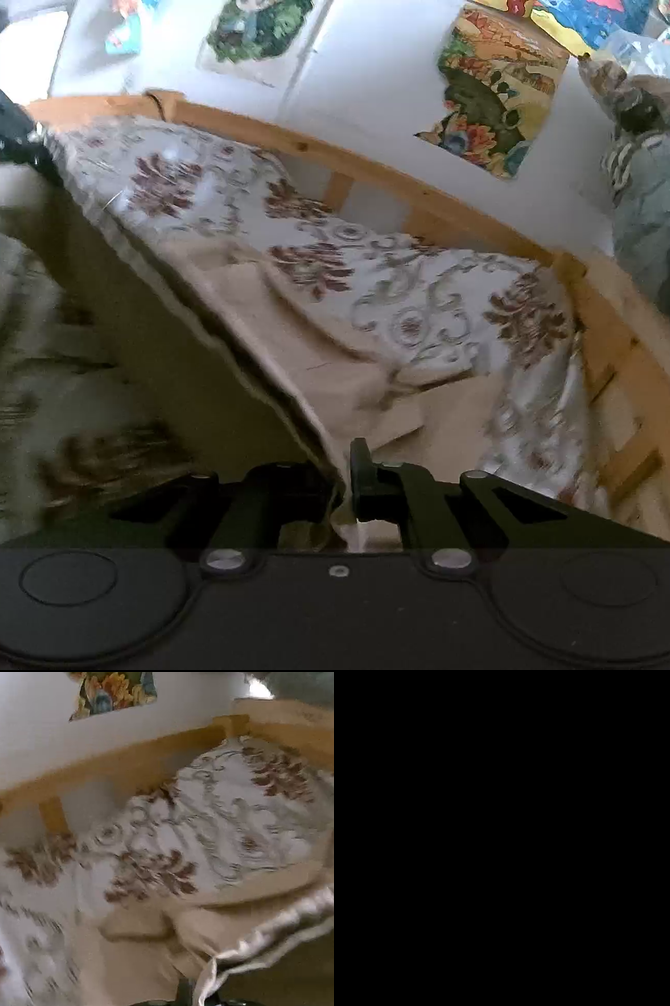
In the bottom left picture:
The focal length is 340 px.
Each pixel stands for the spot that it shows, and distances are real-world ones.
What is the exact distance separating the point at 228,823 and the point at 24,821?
15.93 inches

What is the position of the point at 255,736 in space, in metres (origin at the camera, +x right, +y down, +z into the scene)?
(0.210, -0.260, 0.787)

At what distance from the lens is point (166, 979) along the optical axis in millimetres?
362

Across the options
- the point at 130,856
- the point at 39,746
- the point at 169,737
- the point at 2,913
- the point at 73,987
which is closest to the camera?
the point at 73,987

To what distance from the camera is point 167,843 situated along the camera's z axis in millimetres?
598

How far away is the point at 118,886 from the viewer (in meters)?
0.531

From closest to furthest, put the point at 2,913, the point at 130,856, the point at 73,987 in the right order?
the point at 73,987, the point at 2,913, the point at 130,856

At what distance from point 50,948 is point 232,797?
17.47 inches

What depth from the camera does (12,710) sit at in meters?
0.615

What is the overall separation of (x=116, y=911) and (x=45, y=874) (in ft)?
0.635

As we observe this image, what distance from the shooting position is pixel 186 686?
0.841m

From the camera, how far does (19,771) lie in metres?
0.655

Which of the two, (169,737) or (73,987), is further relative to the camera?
(169,737)

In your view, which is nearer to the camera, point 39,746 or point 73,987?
point 73,987

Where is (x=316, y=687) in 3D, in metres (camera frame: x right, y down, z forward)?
(0.299, -0.336, 0.606)

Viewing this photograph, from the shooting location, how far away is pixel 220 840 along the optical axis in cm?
60.1

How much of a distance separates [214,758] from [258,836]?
0.246m

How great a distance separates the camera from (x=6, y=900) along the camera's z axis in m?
0.516

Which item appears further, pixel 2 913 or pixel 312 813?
pixel 312 813

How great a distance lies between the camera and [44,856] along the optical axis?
617 millimetres

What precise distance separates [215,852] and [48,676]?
52.1 centimetres

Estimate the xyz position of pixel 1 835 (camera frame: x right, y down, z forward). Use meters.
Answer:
(-0.330, -0.020, 0.613)

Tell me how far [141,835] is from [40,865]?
0.199 meters
